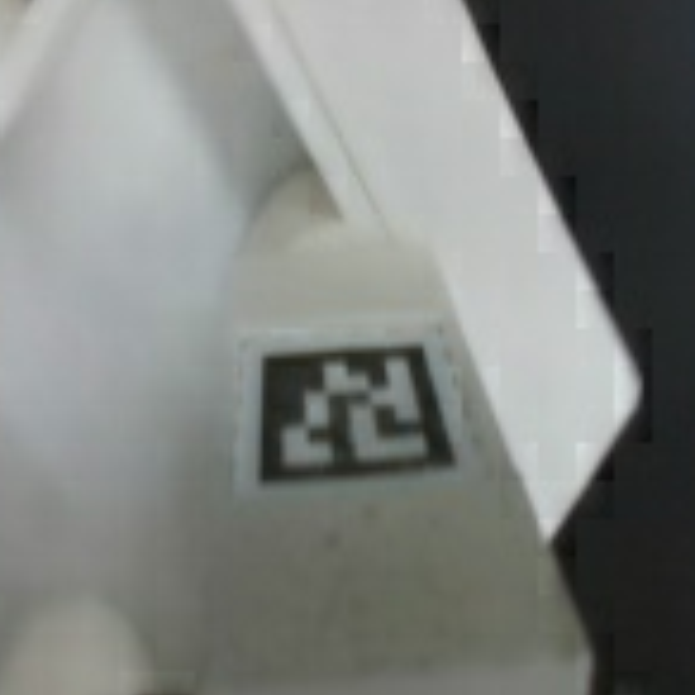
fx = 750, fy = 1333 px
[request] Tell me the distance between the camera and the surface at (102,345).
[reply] It's 14.4 centimeters away.
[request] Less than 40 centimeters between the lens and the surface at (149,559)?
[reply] yes
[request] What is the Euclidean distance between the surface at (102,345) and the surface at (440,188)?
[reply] It comes to 6.8 centimeters.
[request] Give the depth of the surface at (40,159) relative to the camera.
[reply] 13.6 centimeters from the camera.
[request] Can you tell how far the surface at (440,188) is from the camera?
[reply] Somewhere near 12.0 centimeters.
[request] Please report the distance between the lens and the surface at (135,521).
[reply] Close to 15.1 centimeters.
